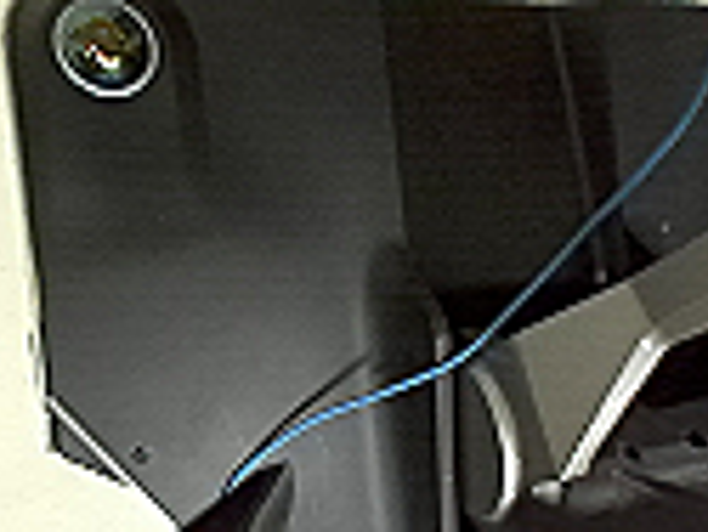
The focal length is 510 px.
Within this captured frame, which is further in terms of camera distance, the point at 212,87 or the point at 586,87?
the point at 586,87

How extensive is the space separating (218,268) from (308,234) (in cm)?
6.0

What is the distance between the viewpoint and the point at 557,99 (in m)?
0.440

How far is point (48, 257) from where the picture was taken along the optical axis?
0.291 meters

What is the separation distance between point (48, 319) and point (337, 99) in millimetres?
218

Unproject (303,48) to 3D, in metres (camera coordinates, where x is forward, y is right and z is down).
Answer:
(0.333, -0.033, -0.141)

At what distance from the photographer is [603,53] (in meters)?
0.417

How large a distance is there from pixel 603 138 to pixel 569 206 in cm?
6.1

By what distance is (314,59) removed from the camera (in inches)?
13.19

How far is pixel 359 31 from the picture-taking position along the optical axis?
34.4 centimetres

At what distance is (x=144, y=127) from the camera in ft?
1.002

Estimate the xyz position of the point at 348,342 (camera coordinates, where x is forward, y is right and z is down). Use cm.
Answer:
(33.0, -0.3, 4.9)

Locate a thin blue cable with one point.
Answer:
(552, 268)

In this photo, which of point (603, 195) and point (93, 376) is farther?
point (603, 195)

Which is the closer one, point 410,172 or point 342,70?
point 342,70

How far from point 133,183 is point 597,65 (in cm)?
37.0

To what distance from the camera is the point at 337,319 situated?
32.9 cm

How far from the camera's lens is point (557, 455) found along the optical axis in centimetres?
25.8
